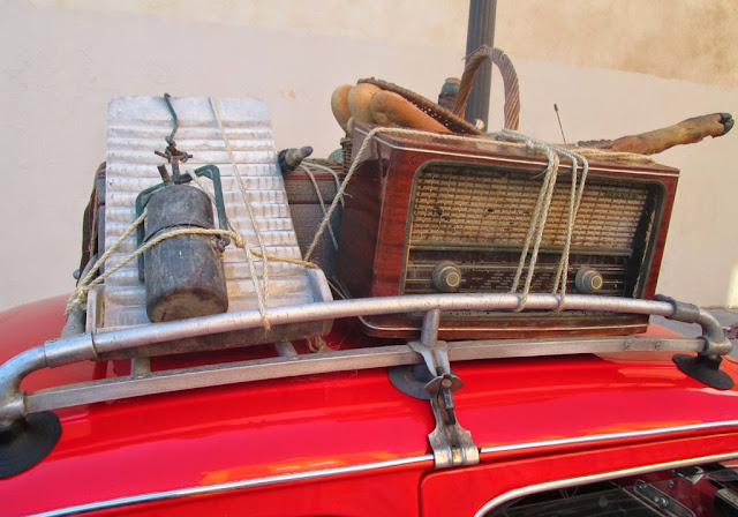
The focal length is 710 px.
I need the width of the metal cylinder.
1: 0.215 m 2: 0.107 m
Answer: 2
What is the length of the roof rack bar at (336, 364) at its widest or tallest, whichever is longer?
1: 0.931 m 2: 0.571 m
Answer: 1
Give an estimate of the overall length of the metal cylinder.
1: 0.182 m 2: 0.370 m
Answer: 1
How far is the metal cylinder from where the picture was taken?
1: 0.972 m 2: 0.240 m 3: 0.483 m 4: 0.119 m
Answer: 1
